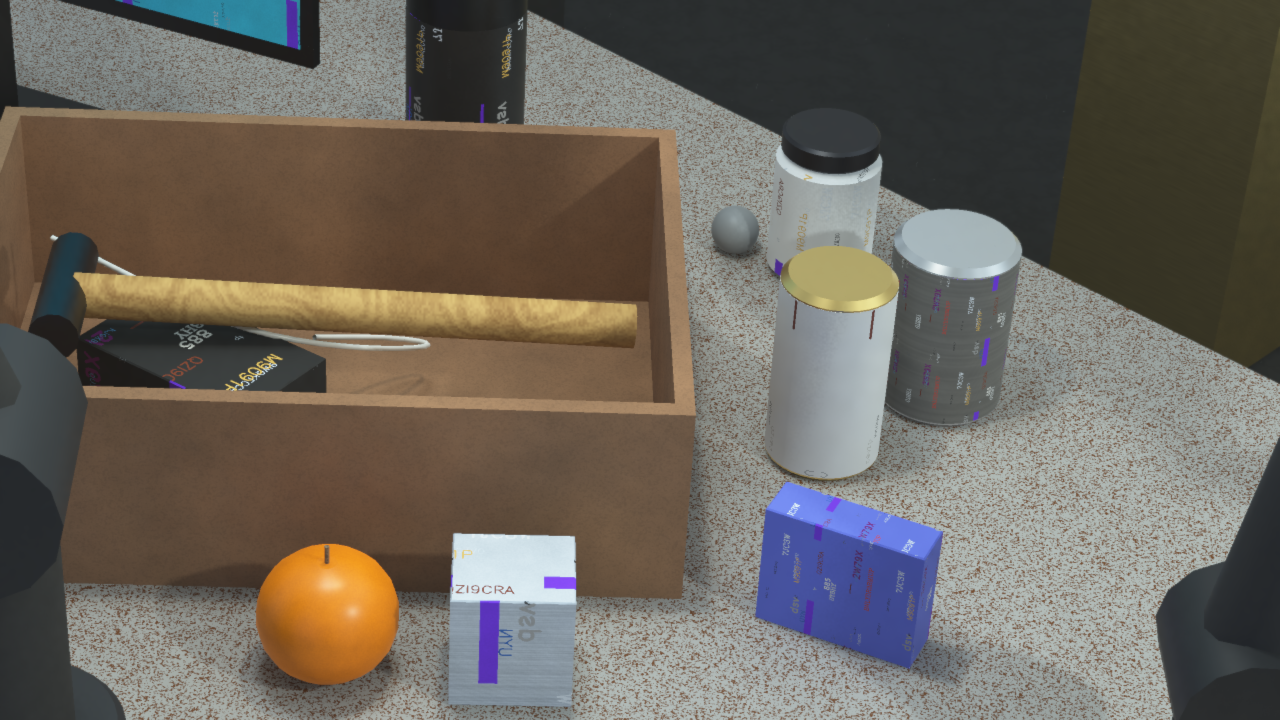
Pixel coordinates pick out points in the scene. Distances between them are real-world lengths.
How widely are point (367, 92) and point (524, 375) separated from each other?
0.37 metres

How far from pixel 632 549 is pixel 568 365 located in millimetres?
220

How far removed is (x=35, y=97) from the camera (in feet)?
6.03

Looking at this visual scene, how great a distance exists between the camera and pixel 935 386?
156.6 cm

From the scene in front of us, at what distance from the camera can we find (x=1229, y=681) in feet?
3.91

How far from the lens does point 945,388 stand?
61.63 inches

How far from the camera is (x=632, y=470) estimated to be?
139.1cm

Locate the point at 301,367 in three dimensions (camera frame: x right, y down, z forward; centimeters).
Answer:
(-18.4, 0.4, 146.2)

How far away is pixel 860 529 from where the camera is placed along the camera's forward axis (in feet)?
4.52

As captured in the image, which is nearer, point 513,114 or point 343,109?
point 513,114

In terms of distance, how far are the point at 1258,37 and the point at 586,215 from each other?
1152 millimetres

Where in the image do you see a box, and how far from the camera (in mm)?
(848, 574), 1386 mm

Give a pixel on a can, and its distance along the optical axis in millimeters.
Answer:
[830, 362], 1484 millimeters

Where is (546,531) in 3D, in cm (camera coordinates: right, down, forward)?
(-4.9, 9.0, 141.1)

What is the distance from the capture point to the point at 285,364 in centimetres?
146.4

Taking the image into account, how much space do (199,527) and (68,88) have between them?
1.867 ft

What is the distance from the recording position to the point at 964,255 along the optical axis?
1536 millimetres

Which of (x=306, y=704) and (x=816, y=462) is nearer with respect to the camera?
(x=306, y=704)

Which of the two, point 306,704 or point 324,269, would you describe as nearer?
point 306,704
